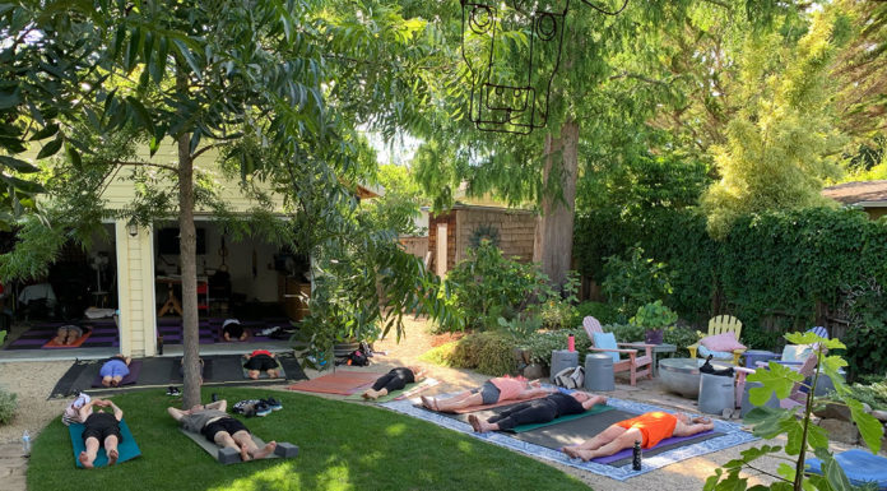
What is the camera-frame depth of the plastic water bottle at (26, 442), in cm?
652.7
